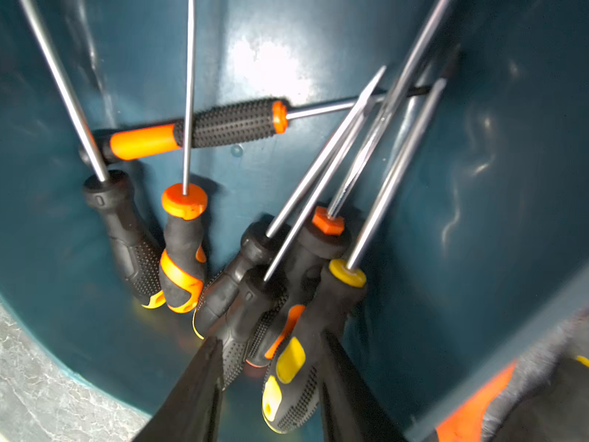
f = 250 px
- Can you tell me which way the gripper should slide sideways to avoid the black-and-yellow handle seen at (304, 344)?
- Left.
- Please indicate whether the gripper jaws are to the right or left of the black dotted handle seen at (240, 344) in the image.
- Right.
